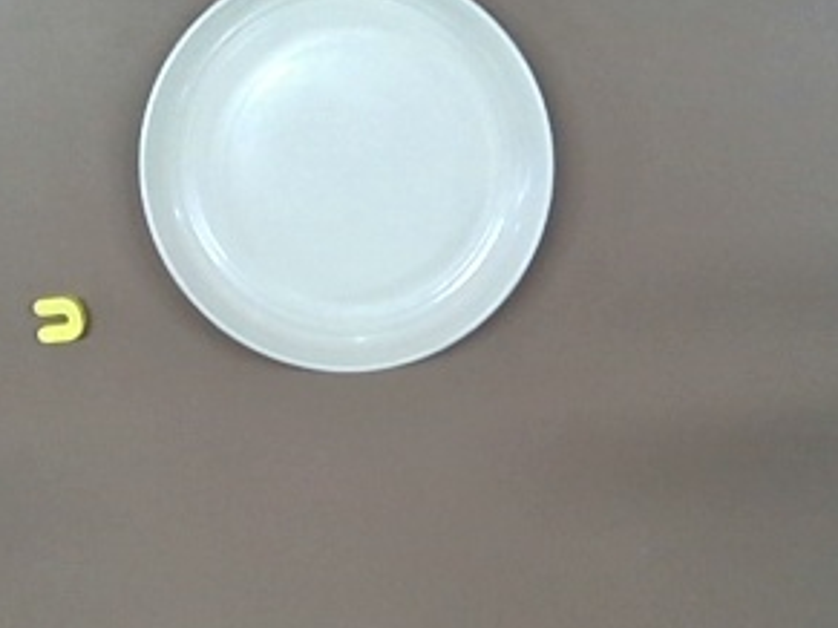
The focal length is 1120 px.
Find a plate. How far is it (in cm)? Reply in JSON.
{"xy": [344, 125], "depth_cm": 55.1}
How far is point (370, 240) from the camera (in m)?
0.563
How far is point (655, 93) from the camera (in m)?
0.546
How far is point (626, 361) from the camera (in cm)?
57.5
